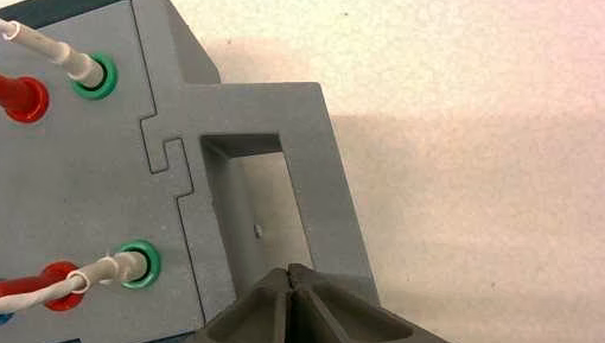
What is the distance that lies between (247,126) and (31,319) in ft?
0.28

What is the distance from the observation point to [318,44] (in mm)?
233

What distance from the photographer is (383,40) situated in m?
0.23

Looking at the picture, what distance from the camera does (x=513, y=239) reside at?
218 millimetres

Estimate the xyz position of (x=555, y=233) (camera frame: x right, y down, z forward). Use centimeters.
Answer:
(10.4, 2.6, 21.7)

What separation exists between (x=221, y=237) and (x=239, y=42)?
0.12 m

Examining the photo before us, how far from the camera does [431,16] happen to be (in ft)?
0.76

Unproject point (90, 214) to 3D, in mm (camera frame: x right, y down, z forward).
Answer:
(-61, 12, 141)

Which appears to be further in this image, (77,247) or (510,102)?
(510,102)

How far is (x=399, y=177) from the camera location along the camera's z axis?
224 millimetres

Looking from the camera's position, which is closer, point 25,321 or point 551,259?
point 25,321

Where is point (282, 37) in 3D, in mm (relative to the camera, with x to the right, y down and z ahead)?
(-10, -61, 234)

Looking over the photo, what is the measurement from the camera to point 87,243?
0.14 m

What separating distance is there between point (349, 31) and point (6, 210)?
0.523ft

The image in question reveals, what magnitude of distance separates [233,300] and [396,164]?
0.373ft

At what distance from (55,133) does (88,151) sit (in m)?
0.01

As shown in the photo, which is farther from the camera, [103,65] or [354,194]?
[354,194]

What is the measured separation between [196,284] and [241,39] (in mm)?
135

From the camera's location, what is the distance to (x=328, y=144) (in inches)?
5.49

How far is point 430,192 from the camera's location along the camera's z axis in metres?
0.22

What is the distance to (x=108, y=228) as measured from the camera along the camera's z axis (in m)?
0.14
